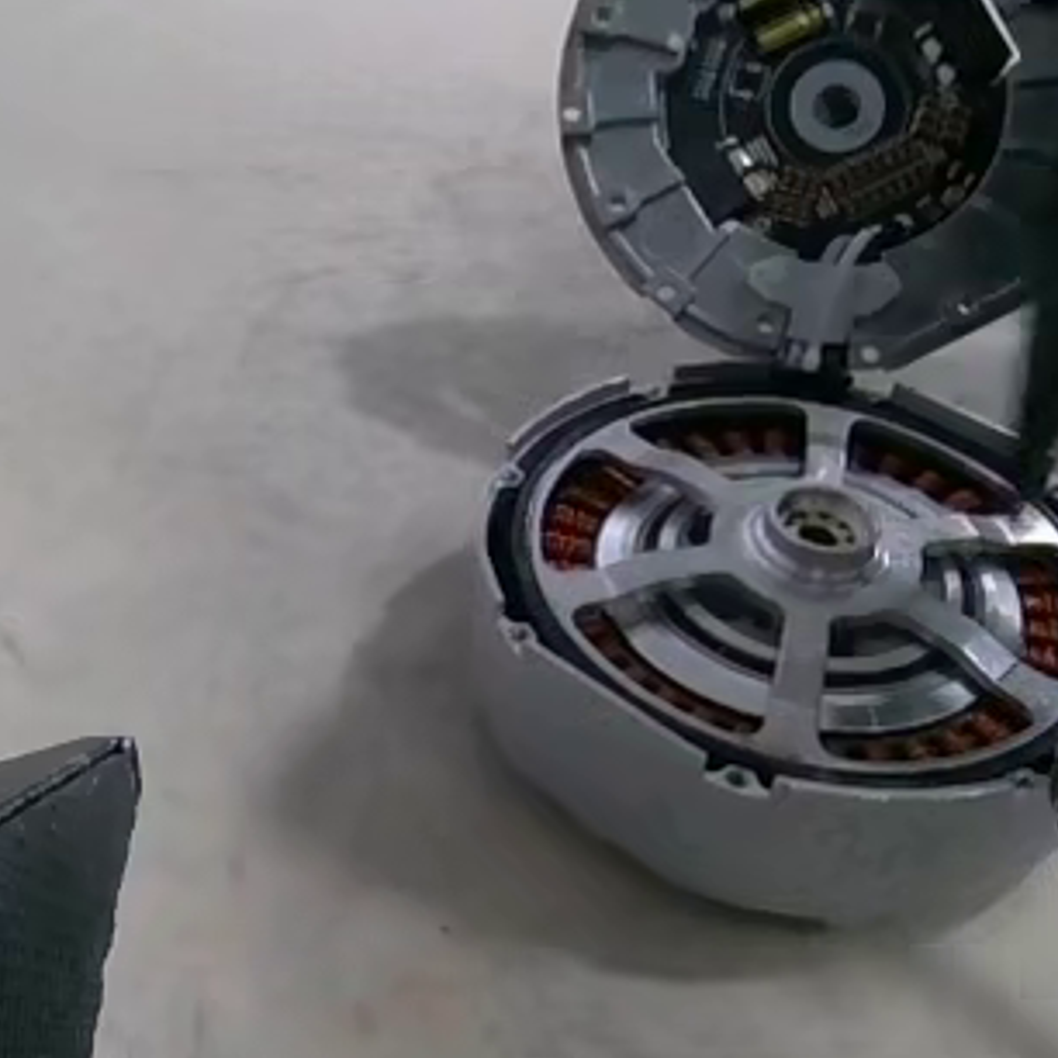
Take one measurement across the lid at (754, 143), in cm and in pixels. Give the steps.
Real span ≈ 6.8 cm
Edge pixels: (588, 224), (1036, 7)
Apparent span = √((1036 - 588)² + (224 - 7)²) = 498 px
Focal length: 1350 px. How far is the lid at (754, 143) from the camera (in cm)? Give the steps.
Distance from the camera = focal length · real span / apparent span = 1350 · 6.8 / 498 = 18.4 cm
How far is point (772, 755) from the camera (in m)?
0.155
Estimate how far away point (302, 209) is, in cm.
30.2
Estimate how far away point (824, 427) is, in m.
0.201
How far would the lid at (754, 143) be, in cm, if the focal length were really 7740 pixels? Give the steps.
Distance from the camera = focal length · real span / apparent span = 7740 · 6.8 / 498 = 105.7 cm
